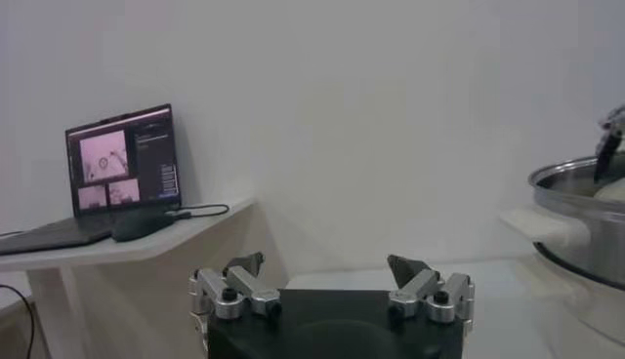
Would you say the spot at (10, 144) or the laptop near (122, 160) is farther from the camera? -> the spot at (10, 144)
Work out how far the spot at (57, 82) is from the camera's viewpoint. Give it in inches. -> It's about 35.5 in away.
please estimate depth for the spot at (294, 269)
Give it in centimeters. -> Roughly 78.1 cm.
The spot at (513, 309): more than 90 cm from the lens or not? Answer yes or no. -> No.
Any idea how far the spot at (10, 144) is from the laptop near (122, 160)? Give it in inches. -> Straight line: 18.2 in.
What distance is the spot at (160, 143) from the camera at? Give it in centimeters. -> 80.3 cm.
